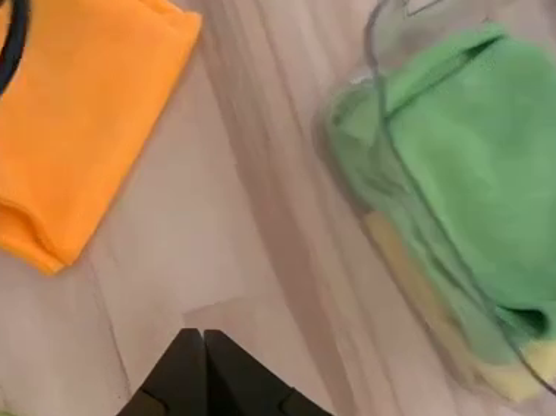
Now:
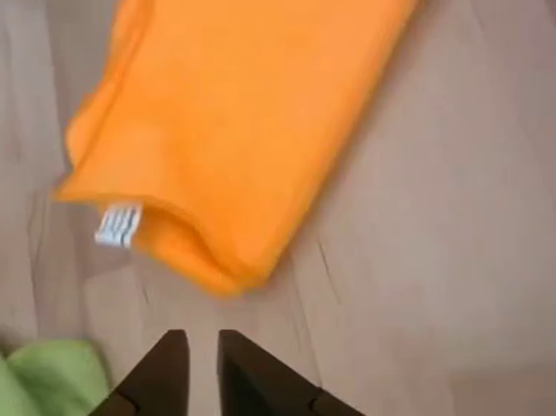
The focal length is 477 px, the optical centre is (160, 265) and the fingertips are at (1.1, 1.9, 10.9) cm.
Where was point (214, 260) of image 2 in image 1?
[43, 245]
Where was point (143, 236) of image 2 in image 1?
out of view
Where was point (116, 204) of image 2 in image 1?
out of view
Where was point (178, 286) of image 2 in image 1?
out of view
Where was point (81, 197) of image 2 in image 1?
out of view
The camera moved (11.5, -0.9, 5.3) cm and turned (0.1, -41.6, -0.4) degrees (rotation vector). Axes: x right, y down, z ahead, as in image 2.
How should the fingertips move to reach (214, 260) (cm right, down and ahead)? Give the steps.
Match in image 1: (43, 245)
Lens distortion: small
Corrected for the turn = (43, 245) rotated by (-0.1, 41.6, 0.4) degrees = (412, 244)
Parallax in x = 412 - 214 = 198 px
Pixels from centre = 412 - 160 = 252 px
Depth = (focal length * move right - pixels from centre * move ahead) / parallax = (477 * 11.5 - 252 * 5.3) / 198 = (5485.5 - 1335.6) / 198 = 4149.9 / 198 = 21.0 cm
Right of the camera = (x - centre x) * depth / focal length = (214 - 160) * 21.0 / 477 = 2.4 cm
Down from the camera = (y - centre y) * depth / focal length = (260 - 265) * 21.0 / 477 = -0.2 cm
Offset = (right, down, depth) - fingertips = (2.4, -0.2, 21.0) - (1.1, 1.9, 10.9) = (1.3, -2.1, 10.1) cm
Between the fingers? no
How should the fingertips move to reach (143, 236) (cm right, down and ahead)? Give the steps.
Match in image 1: out of view, so can't triangulate
Estimated depth: about 21.1 cm
Right of the camera = (x - centre x) * depth / focal length = (143 - 160) * 21.1 / 477 = -0.8 cm
Down from the camera = (y - centre y) * depth / focal length = (236 - 265) * 21.1 / 477 = -1.3 cm
Offset = (right, down, depth) - fingertips = (-0.8, -1.3, 21.1) - (1.1, 1.9, 10.9) = (-1.9, -3.2, 10.2) cm
Between the fingers? no
